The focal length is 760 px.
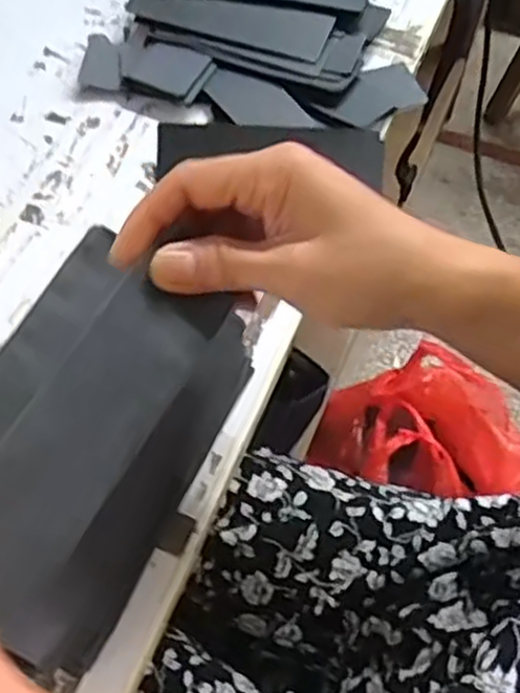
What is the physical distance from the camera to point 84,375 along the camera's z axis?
299 millimetres

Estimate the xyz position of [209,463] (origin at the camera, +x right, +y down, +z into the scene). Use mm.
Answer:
(-28, 65, 422)

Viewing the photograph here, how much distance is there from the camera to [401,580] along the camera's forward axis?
0.515 metres

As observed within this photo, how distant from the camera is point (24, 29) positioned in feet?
1.911

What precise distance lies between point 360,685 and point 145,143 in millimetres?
381

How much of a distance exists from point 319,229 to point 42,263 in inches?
9.75

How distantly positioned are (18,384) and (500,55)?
159.3 centimetres

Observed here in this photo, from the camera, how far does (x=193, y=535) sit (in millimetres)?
405

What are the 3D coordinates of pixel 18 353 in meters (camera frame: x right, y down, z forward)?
(-0.117, 0.003, 0.365)

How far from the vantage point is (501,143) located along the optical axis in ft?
4.876

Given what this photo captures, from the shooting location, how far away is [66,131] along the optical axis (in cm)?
53.3

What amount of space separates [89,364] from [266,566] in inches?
12.00

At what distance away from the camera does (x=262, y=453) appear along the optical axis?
2.008 ft

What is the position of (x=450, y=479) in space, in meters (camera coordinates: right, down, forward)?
(0.229, 0.159, 0.923)

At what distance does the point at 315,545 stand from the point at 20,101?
387 millimetres

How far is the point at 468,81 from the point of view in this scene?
1.386 meters

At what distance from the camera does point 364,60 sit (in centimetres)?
55.3
